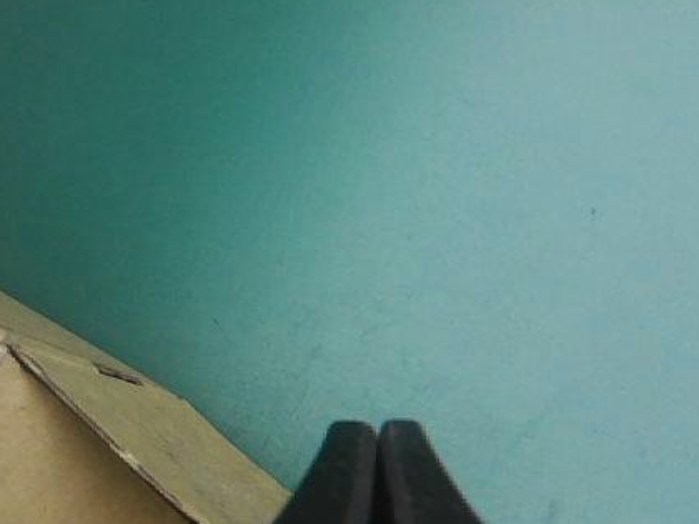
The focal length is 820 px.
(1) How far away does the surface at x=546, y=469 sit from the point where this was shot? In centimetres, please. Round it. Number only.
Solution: 37
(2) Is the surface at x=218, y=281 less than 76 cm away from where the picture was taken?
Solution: Yep.
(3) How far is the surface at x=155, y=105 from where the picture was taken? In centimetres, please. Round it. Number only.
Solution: 42
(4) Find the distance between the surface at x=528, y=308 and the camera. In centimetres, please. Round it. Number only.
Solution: 39
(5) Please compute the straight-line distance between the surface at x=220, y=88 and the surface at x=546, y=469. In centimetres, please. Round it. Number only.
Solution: 24
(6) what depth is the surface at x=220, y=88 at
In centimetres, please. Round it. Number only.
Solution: 42
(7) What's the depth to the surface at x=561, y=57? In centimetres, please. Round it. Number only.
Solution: 43
